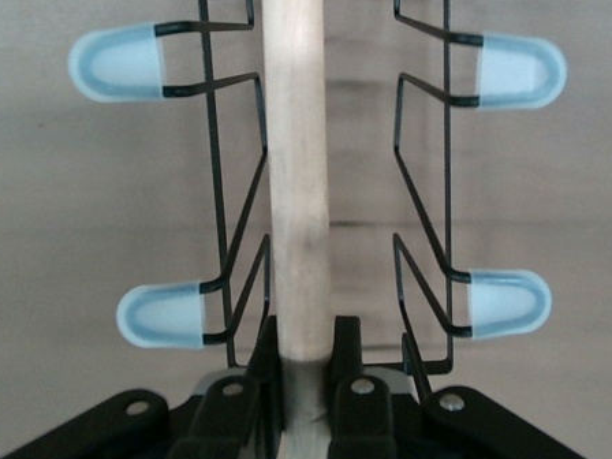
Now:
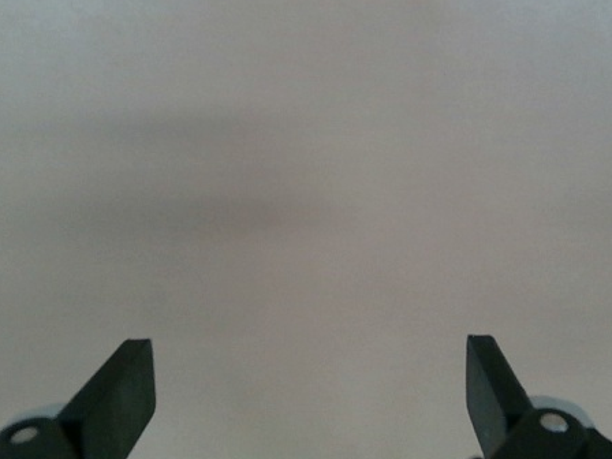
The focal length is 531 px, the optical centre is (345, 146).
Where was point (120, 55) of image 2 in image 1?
[49, 111]
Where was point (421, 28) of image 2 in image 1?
hidden
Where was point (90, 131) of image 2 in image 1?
[1, 233]
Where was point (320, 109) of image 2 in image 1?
[379, 200]
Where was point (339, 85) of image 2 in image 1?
[411, 161]
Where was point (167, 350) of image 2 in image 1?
out of view
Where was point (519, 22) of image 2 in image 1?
out of view
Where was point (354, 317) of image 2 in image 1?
out of view
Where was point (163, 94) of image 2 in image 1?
[120, 175]
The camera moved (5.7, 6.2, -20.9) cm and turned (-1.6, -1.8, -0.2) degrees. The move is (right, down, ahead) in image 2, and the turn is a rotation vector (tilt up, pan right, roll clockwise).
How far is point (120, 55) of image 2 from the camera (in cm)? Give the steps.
Match in image 1: (49, 111)
Lens distortion: small
With the camera's turn undone = (49, 111) rotated by (1.6, 1.8, 0.2) degrees = (70, 96)
Shift in x = 70 − 120 = -50 px
Pixels from centre = 70 − 345 = -275 px
Depth = (focal length × move right − pixels from centre × move ahead) ÷ shift = (531 × 5.7 − (-275) × (-20.9)) ÷ (-50) = (3026.7 − 5747.5) ÷ (-50) = -2720.8 ÷ (-50) = 54.4 cm
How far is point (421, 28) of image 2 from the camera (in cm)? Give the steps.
Match in image 1: hidden, so can't triangulate
Depth by eye ≈ 51.8 cm
